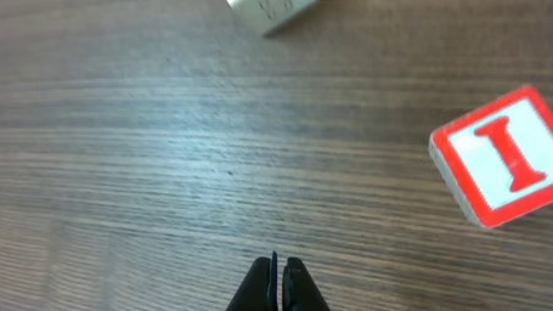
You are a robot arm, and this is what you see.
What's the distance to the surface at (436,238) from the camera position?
About 13.8 cm.
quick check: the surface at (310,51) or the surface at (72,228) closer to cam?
The surface at (310,51).
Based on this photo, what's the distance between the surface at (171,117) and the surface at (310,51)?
About 7.0 cm.
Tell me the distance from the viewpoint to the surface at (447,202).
About 13.8 cm.
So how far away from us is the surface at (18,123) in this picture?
About 21.7 cm.
